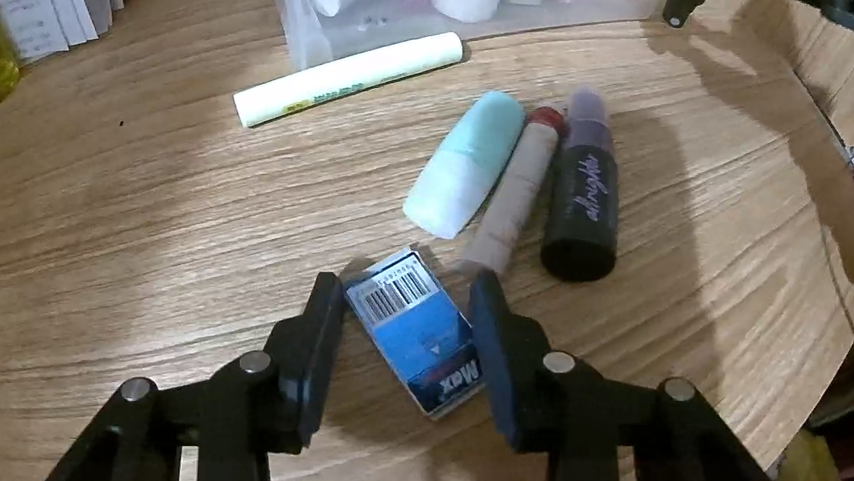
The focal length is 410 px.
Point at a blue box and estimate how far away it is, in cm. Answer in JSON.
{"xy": [415, 345], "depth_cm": 11.4}
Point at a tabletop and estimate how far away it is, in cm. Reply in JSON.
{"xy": [74, 231], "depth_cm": 13.3}
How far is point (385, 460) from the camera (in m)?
0.101
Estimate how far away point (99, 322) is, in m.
0.114
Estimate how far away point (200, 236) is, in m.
0.138
